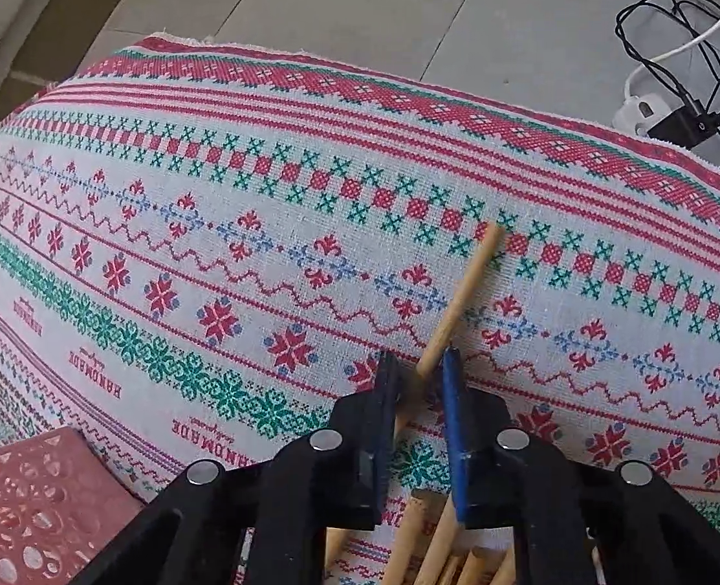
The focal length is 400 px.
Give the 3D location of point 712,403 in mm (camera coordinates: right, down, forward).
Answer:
(126, 44, 99)

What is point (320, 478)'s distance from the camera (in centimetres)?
7.5

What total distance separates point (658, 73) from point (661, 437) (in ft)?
1.443

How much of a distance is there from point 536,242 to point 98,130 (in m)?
0.198

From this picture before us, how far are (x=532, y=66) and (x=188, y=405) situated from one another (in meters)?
0.438

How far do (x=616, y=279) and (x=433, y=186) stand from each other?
0.066m

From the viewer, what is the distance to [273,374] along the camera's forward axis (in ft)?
0.432

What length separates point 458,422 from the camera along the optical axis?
0.089 metres

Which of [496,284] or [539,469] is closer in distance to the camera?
[539,469]

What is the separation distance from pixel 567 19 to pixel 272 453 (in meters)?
0.512

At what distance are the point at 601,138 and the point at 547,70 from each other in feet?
1.049

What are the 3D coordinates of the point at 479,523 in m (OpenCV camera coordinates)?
(0.022, 0.048, 0.069)

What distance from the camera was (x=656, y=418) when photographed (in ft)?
0.345

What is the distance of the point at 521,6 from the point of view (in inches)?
13.97

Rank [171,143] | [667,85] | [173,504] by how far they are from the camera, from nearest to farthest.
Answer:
[173,504], [171,143], [667,85]

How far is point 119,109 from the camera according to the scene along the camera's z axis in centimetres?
14.9

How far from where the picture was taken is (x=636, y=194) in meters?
0.107

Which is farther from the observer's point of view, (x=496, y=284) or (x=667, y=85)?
(x=667, y=85)

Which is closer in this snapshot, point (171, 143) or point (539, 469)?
point (539, 469)

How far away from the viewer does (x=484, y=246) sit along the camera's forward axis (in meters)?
0.115

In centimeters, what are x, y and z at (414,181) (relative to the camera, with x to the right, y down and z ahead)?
(1.7, -3.5, 12.1)

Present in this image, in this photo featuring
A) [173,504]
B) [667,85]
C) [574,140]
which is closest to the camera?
[173,504]

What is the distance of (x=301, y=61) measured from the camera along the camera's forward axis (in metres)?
0.142
